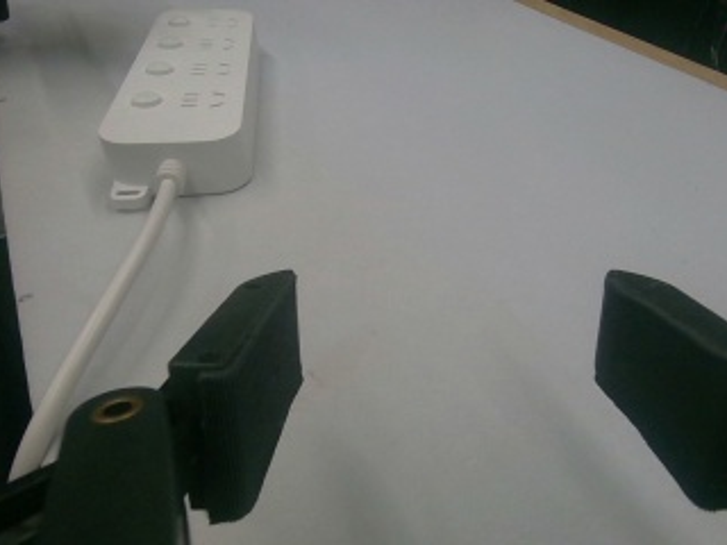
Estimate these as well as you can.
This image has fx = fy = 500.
Okay, how far behind the spot at (623, 275) does the strip @ (180, 96) sit?
approx. 17.7 cm
Quick one: depth of the spot at (371, 173)?
approx. 28.1 cm
Measure the straight-line distance from the strip @ (180, 96) to the spot at (594, 178).
approx. 24.1 cm
Now find how far the spot at (164, 187) is from the spot at (371, 173).
approx. 10.9 cm
Is the spot at (380, 89) further away from the camera than the spot at (478, 450)?
yes
